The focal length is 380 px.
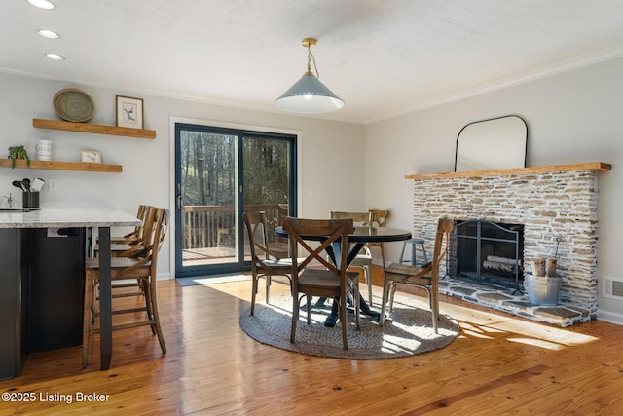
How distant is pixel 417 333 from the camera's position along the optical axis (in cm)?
296

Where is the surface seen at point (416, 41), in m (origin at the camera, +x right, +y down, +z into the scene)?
(0.91, -1.44, 3.33)

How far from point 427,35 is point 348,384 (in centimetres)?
275

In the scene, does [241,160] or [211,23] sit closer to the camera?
[211,23]

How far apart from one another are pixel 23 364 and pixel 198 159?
10.9 ft

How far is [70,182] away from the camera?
439 cm

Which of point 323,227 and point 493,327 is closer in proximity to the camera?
point 323,227

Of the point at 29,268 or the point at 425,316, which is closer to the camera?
the point at 29,268

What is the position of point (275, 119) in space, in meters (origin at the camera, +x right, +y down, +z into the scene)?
(-0.53, -1.33, 5.77)

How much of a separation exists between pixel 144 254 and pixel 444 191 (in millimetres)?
3696

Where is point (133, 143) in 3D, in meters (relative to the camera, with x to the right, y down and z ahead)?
(-2.19, -0.79, 4.74)

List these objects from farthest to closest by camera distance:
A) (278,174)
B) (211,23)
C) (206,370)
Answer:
(278,174), (211,23), (206,370)

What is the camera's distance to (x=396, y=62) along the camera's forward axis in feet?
12.7

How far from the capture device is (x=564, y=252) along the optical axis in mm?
3707

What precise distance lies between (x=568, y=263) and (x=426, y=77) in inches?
94.7

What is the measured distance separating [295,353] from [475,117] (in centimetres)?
372

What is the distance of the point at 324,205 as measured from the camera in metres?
6.23

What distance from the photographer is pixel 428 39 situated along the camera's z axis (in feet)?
10.8

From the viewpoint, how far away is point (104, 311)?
2.32 metres

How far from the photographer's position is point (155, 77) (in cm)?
432

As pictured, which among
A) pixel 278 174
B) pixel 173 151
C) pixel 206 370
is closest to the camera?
pixel 206 370

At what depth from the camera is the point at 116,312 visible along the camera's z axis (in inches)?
99.0

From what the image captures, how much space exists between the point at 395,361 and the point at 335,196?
13.2ft
